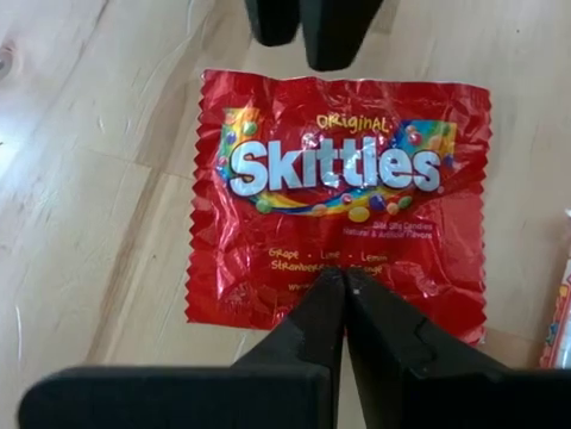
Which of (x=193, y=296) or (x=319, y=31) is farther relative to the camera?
(x=193, y=296)

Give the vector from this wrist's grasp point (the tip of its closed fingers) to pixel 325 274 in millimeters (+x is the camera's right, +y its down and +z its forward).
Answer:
(-7, -5, -11)

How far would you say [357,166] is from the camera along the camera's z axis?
93 millimetres

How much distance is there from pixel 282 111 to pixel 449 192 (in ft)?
0.149

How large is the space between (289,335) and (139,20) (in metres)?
0.103

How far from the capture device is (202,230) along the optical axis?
9.8 cm

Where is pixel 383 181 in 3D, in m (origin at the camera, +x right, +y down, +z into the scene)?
(0.024, -0.008, 0.092)

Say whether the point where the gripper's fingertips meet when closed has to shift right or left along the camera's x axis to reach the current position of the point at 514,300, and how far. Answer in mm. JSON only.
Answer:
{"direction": "right", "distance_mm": 38}

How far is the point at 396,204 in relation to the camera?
9.1 centimetres

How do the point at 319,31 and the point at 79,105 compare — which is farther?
the point at 79,105

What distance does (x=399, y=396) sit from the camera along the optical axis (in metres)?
0.060

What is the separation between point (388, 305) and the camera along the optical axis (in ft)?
0.259

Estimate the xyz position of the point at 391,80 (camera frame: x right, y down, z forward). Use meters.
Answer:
(0.029, -0.036, 0.102)

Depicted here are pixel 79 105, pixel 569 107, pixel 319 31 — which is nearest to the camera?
pixel 319 31

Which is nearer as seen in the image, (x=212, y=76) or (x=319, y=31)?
(x=319, y=31)

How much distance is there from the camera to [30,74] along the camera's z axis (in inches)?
4.70

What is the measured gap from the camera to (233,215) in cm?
9.6

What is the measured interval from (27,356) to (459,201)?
0.118m

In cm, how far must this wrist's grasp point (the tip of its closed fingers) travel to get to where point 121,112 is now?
8.0

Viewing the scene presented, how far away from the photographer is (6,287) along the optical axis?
10.9cm

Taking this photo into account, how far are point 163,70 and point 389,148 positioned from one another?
6.8 centimetres

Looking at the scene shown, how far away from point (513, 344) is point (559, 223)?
32 millimetres

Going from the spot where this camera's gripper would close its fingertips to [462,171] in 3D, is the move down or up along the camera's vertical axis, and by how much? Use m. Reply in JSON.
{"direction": "up", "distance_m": 0.031}

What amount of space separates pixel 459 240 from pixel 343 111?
0.138 ft

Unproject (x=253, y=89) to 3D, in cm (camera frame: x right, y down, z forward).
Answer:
(-0.8, -3.1, 9.8)

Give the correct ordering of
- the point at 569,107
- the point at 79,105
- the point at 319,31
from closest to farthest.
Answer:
1. the point at 319,31
2. the point at 569,107
3. the point at 79,105

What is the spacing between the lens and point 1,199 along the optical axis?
114 millimetres
